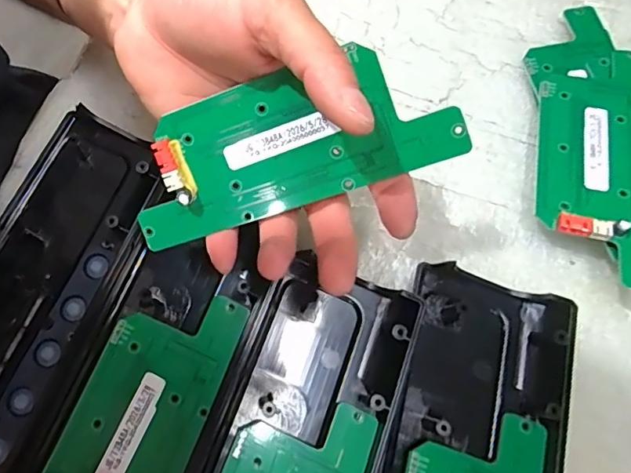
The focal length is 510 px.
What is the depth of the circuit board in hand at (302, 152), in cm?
20.2
